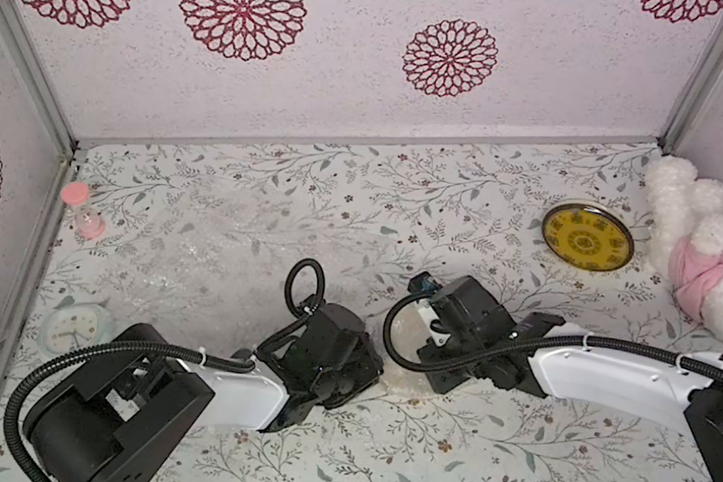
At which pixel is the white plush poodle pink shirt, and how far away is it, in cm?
(695, 230), 93.8 cm
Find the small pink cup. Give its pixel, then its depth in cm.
(91, 225), 108.3 cm
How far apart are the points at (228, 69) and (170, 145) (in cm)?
20.1
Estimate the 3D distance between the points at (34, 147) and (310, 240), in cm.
54.8
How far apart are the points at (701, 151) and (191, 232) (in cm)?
95.3
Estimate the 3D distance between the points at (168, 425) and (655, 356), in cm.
40.4
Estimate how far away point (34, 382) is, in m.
0.464
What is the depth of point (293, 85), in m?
1.180
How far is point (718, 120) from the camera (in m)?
1.145
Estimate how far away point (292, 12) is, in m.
1.071
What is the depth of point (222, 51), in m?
1.131
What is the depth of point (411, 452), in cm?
86.7
